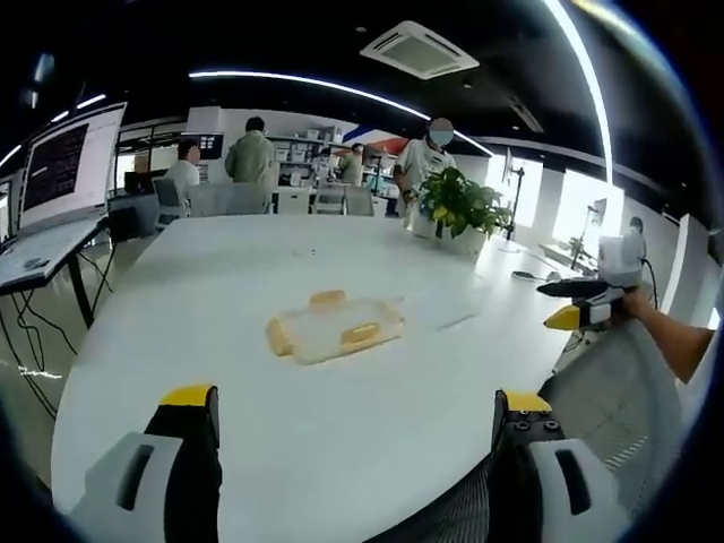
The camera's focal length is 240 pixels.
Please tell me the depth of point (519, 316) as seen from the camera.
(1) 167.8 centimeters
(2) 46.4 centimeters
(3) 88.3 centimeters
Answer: (2) 46.4 centimeters
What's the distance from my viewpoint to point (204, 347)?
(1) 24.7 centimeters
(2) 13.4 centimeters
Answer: (1) 24.7 centimeters
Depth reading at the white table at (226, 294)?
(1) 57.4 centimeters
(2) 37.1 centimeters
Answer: (2) 37.1 centimeters
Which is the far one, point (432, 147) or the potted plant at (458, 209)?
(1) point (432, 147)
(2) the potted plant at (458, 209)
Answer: (1) point (432, 147)
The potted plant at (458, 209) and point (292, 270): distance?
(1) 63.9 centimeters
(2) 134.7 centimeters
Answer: (1) 63.9 centimeters
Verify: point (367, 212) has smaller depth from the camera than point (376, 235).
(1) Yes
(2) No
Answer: (2) No
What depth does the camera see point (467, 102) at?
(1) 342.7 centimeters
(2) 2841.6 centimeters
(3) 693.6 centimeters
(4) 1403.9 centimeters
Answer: (1) 342.7 centimeters
